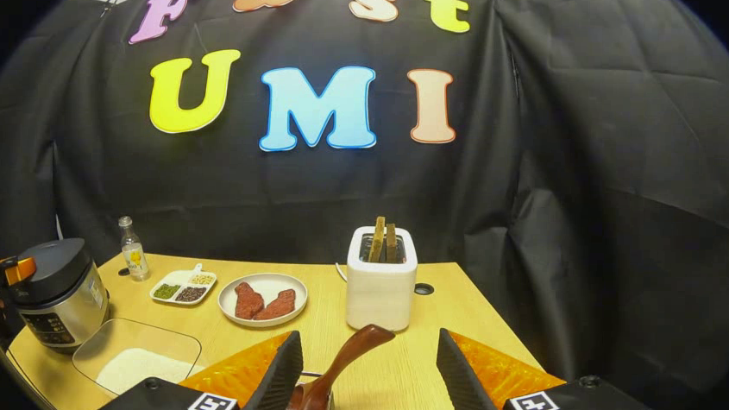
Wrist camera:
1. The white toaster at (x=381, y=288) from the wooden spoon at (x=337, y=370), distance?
Approx. 8.4 inches
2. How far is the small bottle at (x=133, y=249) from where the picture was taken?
Approx. 21.2 inches
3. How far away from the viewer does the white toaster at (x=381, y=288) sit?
Approx. 17.4 inches
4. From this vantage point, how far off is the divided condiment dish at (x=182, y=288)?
Approx. 22.0 inches
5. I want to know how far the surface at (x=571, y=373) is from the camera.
Approx. 19.9 inches
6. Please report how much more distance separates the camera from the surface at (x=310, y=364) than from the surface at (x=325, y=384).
Approx. 5.7 inches
